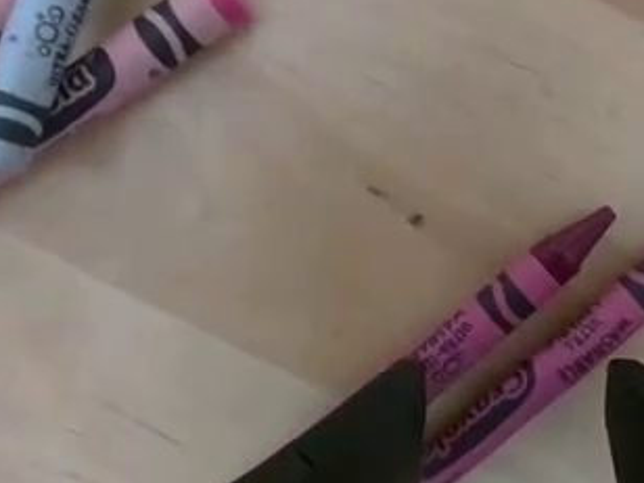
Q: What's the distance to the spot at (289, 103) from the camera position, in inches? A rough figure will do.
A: 4 inches.
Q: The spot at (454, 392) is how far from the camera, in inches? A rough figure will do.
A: 4 inches.
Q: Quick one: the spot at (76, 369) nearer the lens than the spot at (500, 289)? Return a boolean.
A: False
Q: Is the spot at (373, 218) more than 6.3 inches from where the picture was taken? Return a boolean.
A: False
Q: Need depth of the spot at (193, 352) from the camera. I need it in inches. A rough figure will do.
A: 5 inches.
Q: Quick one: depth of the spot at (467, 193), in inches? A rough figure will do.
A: 4 inches.
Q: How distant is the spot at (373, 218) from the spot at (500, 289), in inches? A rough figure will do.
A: 1 inch.
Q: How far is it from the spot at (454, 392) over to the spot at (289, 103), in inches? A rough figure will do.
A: 2 inches.
